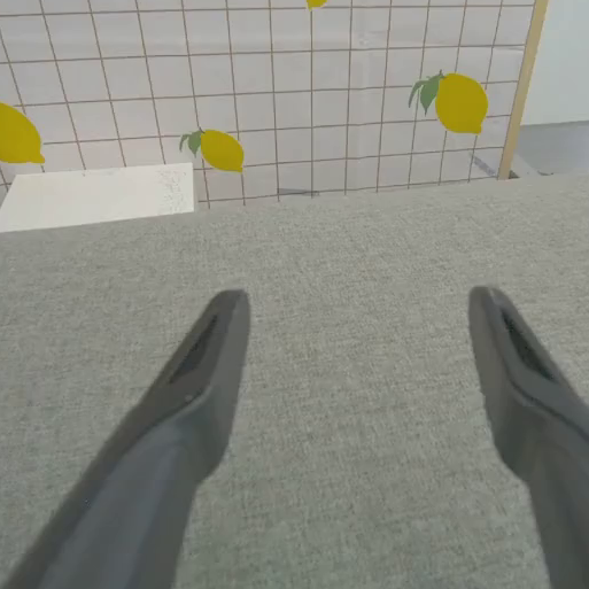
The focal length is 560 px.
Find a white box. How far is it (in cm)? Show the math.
Location: (97, 195)
Edge pixels: (1, 204), (193, 187)
Apparent size = sqrt((193 - 1)^2 + (204 - 187)^2) = 193 px
Physical size: about 22.4 cm
Distance = focal length * physical size / apparent size = 560 * 22.4 / 193 = 65.0 cm
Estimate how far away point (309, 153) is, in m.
0.786
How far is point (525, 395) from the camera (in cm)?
9.2
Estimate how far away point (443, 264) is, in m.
0.226
